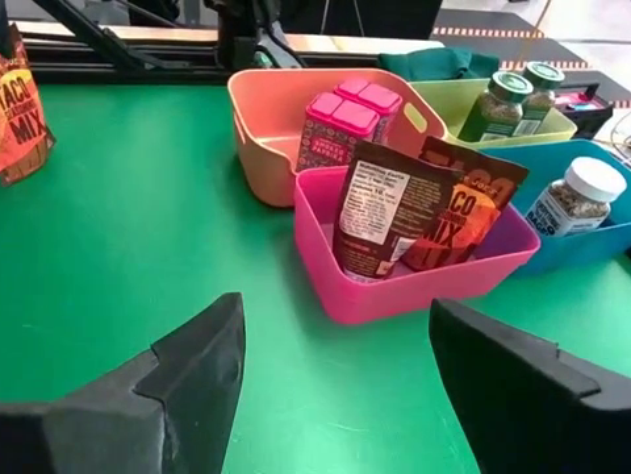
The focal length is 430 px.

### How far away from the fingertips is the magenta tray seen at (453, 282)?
~25.4 cm

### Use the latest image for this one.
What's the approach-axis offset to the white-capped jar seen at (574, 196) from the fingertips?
~25.5 cm

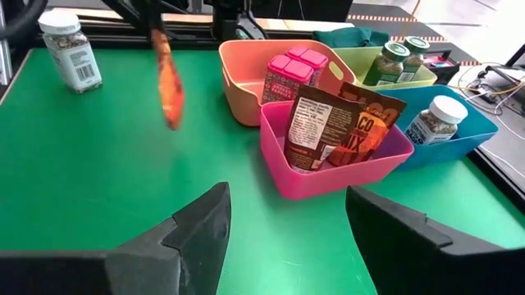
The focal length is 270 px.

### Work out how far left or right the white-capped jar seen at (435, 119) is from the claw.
Right 21.8 cm

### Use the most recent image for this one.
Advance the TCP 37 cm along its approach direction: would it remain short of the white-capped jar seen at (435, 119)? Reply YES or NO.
NO

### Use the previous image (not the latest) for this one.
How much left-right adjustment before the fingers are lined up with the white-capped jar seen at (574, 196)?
Right 22.1 cm

